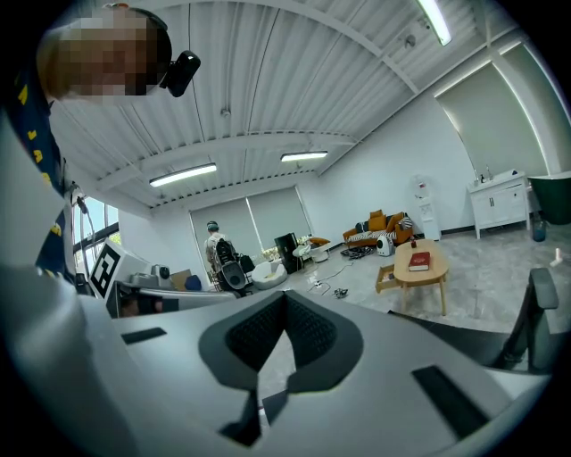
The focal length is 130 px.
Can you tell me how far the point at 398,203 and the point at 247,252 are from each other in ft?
13.781

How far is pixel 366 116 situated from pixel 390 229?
2535 millimetres

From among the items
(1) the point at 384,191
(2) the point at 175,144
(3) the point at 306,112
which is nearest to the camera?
(2) the point at 175,144

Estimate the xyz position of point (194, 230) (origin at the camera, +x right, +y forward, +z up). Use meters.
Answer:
(-2.585, 3.388, -0.165)

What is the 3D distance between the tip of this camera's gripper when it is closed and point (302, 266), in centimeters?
371.4

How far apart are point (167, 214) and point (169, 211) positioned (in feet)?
0.303

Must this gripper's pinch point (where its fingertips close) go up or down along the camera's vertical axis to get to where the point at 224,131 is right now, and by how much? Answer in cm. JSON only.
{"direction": "up", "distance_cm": 153.8}

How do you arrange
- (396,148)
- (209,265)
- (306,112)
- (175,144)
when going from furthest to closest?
(209,265)
(396,148)
(306,112)
(175,144)

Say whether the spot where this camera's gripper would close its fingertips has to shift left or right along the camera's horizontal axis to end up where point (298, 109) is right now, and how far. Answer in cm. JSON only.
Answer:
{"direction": "right", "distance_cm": 22.0}

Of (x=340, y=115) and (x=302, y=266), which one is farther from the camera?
(x=302, y=266)

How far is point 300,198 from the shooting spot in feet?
14.993

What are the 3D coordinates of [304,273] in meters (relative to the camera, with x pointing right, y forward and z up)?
(0.480, 3.199, -1.206)

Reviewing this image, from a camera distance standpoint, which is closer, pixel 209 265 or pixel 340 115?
pixel 340 115

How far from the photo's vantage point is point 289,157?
2574 millimetres

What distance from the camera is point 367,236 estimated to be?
10.125 ft

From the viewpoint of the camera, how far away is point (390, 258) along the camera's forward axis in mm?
2129

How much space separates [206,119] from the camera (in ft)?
4.607

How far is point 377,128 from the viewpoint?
2.394 metres

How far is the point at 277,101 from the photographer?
152.1 centimetres

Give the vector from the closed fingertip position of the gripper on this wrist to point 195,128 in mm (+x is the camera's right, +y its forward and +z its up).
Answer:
(-1285, 1378, 1441)

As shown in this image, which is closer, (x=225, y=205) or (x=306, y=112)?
(x=306, y=112)

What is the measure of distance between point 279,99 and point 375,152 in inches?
101.70

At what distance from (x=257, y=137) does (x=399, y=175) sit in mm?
3080

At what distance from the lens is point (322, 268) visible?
10.187 ft

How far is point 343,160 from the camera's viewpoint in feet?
11.993

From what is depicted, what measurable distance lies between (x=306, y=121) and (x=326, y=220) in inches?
127.64

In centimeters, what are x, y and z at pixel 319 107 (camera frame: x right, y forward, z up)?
(58.9, 182.3, 200.1)
